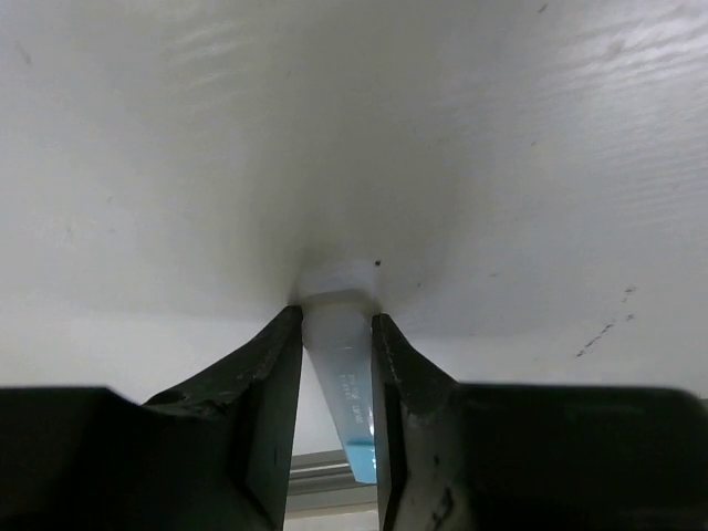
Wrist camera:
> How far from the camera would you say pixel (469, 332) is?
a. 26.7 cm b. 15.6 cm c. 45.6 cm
b.
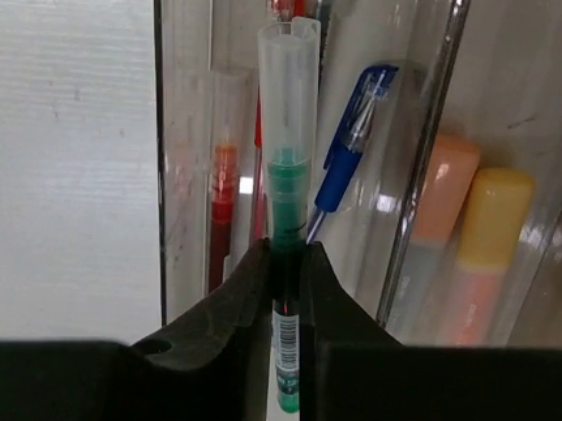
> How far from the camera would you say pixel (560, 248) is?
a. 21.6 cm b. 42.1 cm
a.
